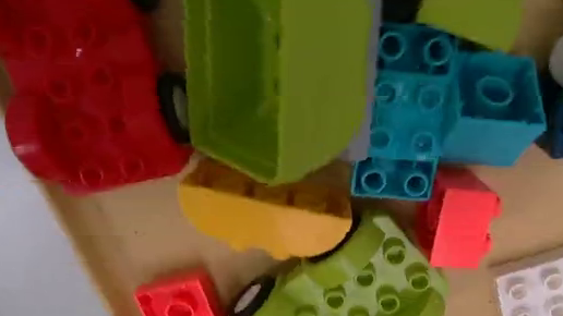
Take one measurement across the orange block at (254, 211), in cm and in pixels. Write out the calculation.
Actual size ≈ 6.4 cm
Opposite edges: (178, 194), (346, 232)
Apparent size = √((346 - 178)² + (232 - 194)²) = 172 px
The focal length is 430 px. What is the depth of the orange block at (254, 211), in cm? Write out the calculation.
Distance from the camera = focal length × actual size / apparent size = 430 × 6.4 / 172 = 16.0 cm
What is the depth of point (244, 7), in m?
0.158
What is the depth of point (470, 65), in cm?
15.0
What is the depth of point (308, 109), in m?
0.118
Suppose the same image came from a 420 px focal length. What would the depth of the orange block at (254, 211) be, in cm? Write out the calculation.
Distance from the camera = focal length × actual size / apparent size = 420 × 6.4 / 172 = 15.6 cm
